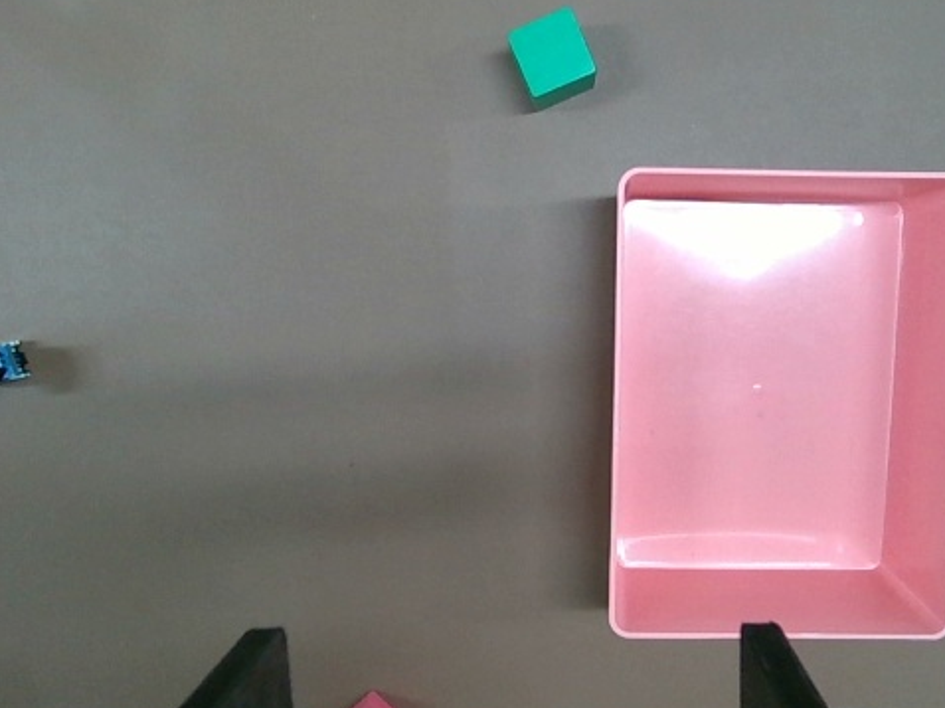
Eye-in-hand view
Input: Judging by the image, how wide do you think the green cube at x=550, y=48 is? Tell me briefly.
Output: A grasp on the green cube at x=550, y=48 requires a jaw opening of about 1.9 inches.
Input: Any idea how far the pink bin at x=795, y=309 is from the green cube at x=550, y=48? Tell me briefly.
Output: distance from the pink bin at x=795, y=309 to the green cube at x=550, y=48 is roughly 10.7 inches
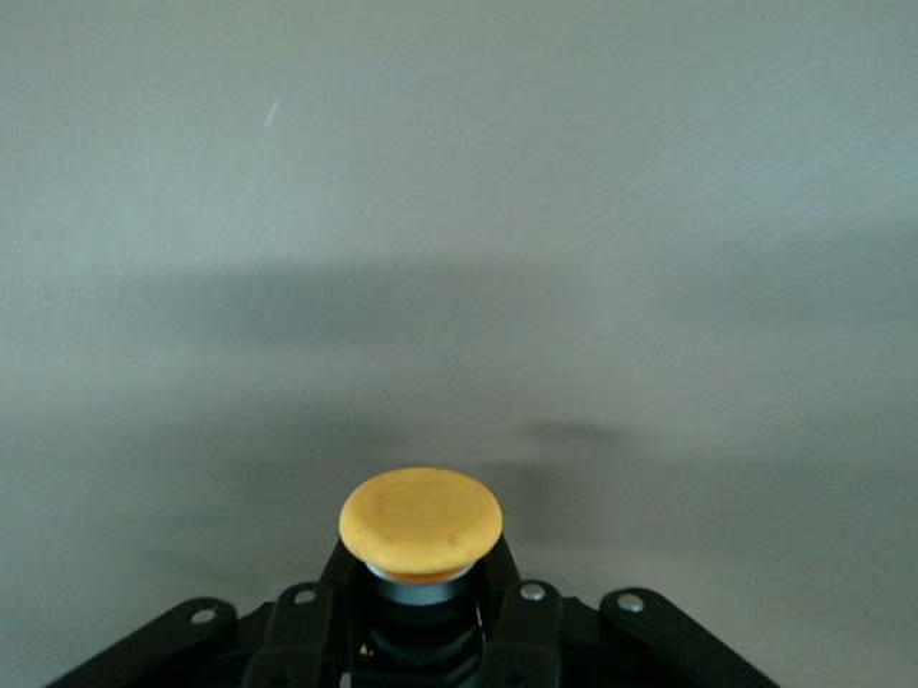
Input: Judging by the image, how wide do you think the button is? Tell me briefly.
Output: A grasp on the button requires a jaw opening of about 1.5 inches.
